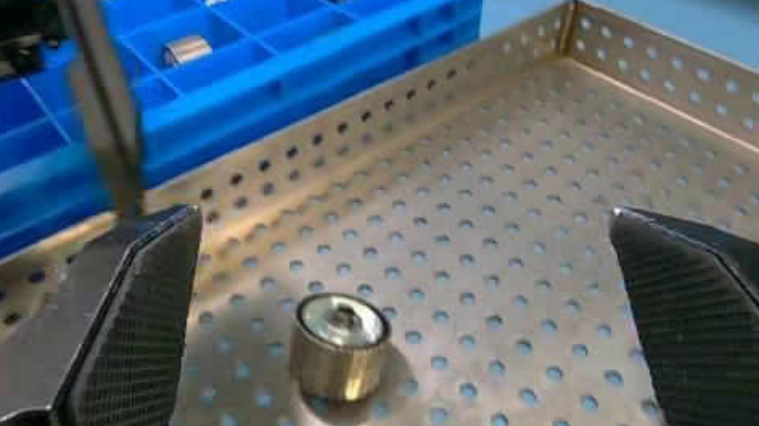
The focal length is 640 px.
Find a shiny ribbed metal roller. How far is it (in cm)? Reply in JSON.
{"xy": [338, 339], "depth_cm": 21.5}
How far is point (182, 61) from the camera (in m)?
0.339
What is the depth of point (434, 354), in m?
0.241
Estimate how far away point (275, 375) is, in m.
0.235
